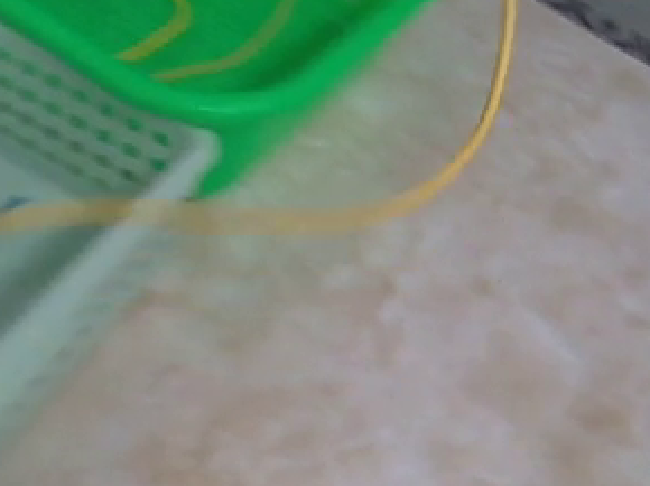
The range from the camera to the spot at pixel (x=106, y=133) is 39 cm.
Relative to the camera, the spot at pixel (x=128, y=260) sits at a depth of 35 cm.
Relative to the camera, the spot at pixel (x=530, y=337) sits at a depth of 44 cm.
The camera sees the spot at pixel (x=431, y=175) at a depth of 50 cm.
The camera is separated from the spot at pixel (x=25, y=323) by 29 cm.
